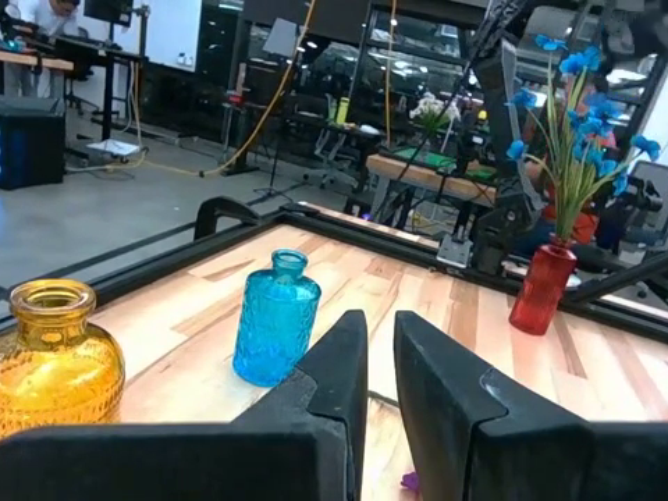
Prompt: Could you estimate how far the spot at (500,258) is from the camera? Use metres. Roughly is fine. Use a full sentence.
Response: Looking through the camera, the spot at (500,258) is about 0.73 m away.

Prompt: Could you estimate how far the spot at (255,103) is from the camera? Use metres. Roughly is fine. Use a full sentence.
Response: Looking through the camera, the spot at (255,103) is about 4.18 m away.

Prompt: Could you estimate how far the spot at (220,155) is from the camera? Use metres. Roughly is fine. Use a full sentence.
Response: Looking through the camera, the spot at (220,155) is about 5.16 m away.

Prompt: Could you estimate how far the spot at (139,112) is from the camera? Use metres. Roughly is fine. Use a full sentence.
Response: Looking through the camera, the spot at (139,112) is about 5.32 m away.

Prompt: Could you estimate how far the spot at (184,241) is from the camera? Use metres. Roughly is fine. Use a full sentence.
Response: Looking through the camera, the spot at (184,241) is about 2.80 m away.

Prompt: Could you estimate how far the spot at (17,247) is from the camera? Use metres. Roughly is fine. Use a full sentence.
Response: Looking through the camera, the spot at (17,247) is about 2.26 m away.

